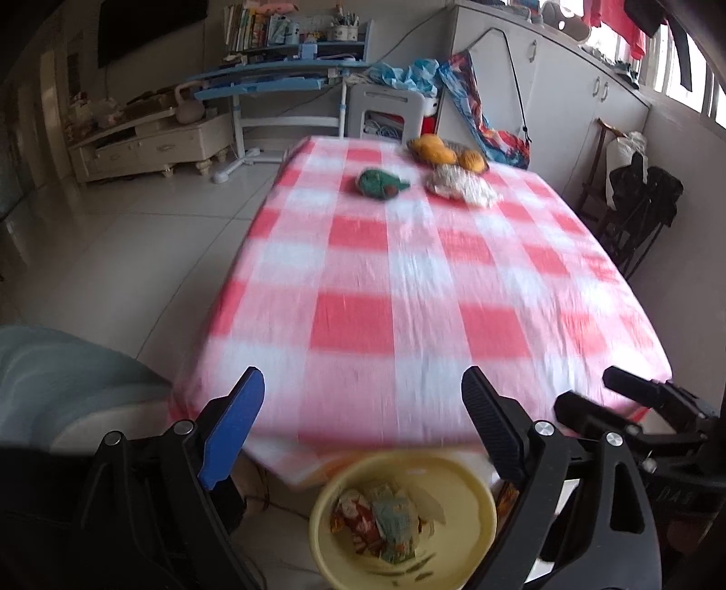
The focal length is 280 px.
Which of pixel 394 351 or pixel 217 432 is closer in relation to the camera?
pixel 217 432

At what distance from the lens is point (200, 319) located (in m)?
0.685

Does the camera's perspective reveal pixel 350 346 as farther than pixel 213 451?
Yes

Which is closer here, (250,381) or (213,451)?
(213,451)

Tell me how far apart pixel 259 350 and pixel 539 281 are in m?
0.270

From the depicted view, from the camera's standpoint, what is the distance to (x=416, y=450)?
0.479 ft

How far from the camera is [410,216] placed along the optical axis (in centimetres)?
30.0

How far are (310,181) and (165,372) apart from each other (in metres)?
0.597

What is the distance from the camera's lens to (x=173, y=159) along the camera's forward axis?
1178 mm

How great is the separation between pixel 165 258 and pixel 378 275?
3.117 feet

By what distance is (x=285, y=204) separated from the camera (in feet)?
0.958

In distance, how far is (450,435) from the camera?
146 mm

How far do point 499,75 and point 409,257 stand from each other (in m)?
1.232

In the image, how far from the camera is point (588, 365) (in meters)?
0.180

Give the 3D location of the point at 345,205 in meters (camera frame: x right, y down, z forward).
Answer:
(-0.018, -0.100, 0.301)

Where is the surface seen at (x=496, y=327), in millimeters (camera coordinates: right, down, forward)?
(108, 26, 204)

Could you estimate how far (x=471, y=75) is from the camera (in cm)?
84.6

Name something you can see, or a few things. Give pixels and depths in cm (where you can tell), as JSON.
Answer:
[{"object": "table", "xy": [408, 317], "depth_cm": 20.4}, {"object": "white crumpled wad", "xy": [460, 189], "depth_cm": 32.7}, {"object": "yellow bin", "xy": [401, 517]}]
